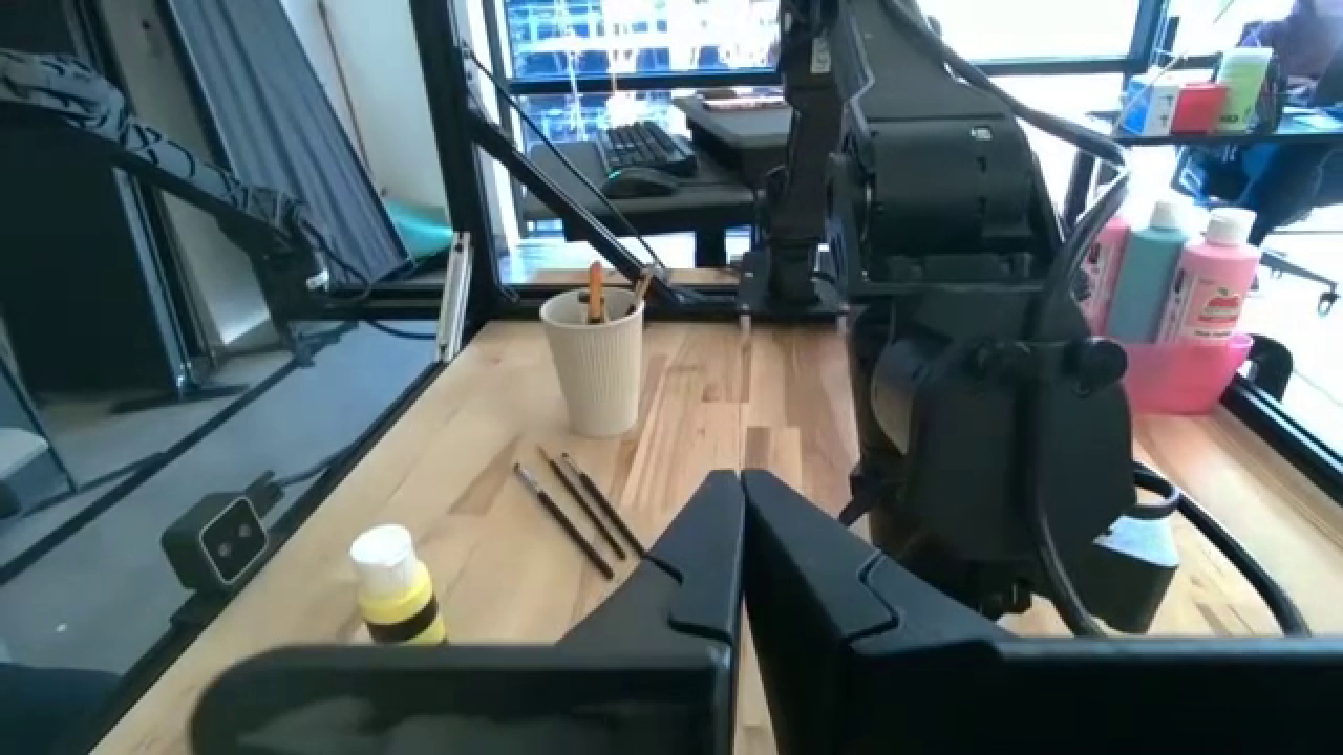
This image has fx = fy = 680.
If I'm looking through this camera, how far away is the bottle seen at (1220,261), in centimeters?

50.8

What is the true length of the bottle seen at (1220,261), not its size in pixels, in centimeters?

10.2

